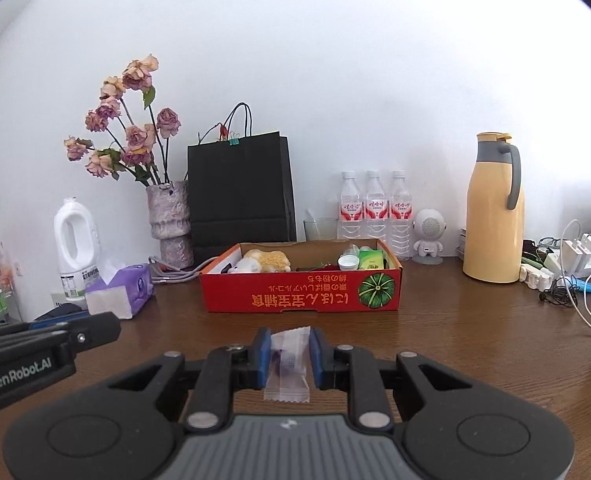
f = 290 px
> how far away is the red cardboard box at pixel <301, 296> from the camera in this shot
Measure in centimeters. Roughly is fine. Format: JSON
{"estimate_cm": 45}
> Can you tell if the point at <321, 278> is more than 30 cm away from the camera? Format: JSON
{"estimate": true}
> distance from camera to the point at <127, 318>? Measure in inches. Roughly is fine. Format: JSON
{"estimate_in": 18}
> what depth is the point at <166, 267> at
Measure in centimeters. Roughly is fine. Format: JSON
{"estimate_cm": 75}
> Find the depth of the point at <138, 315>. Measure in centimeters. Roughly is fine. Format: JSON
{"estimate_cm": 47}
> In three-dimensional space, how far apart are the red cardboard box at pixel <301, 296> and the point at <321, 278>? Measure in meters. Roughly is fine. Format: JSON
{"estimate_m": 0.04}
